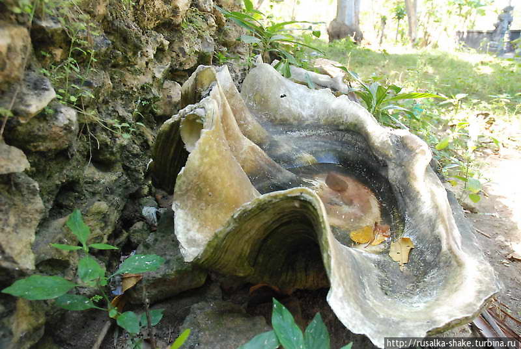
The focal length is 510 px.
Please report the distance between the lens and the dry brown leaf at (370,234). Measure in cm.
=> The photo places the dry brown leaf at (370,234) at a depth of 98.4 centimetres.
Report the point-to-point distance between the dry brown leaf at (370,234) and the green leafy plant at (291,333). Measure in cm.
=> Going straight from the dry brown leaf at (370,234) to the green leafy plant at (291,333) covers 33.7 centimetres.
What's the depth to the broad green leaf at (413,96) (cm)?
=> The distance between the lens and the broad green leaf at (413,96) is 169.5 centimetres.
